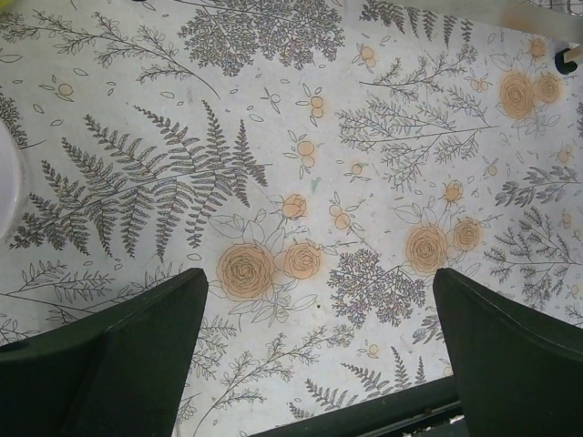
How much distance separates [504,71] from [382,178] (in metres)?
0.16

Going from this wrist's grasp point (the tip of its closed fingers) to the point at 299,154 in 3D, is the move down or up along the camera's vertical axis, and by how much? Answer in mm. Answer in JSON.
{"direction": "up", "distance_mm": 67}

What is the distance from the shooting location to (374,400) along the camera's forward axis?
297 millimetres

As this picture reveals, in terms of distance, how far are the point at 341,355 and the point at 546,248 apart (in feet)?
0.72

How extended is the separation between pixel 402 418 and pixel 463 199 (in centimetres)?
18.7

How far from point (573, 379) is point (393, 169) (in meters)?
0.26

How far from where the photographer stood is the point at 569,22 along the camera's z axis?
272mm

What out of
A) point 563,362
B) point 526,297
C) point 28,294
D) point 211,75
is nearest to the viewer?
point 563,362

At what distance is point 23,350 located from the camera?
7.6 centimetres

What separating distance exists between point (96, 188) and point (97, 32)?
9.9cm

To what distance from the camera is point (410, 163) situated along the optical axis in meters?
0.31

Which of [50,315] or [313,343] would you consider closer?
[50,315]

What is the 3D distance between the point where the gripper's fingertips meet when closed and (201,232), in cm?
14.1

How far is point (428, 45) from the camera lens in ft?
1.05

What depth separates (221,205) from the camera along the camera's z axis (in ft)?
0.90

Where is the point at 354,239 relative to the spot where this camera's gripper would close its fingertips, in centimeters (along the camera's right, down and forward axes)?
(3.7, -0.4, 14.8)

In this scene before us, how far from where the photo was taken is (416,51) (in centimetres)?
31.7

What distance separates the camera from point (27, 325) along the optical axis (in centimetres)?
24.3

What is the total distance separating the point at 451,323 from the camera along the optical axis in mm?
125

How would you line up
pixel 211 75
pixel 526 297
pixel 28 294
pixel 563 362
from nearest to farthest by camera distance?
pixel 563 362
pixel 28 294
pixel 211 75
pixel 526 297

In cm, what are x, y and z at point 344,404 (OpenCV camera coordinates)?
(4.0, 14.0, 28.9)

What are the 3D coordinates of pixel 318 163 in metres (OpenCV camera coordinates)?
(0.021, -0.041, 0.292)

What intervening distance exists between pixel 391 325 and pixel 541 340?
0.779ft

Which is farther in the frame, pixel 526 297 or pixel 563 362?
pixel 526 297

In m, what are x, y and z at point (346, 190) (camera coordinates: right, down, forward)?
(0.042, -0.021, 0.297)

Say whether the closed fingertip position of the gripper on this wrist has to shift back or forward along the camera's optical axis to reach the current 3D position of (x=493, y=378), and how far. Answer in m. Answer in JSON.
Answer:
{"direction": "back", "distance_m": 0.054}

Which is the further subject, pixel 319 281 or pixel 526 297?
pixel 526 297
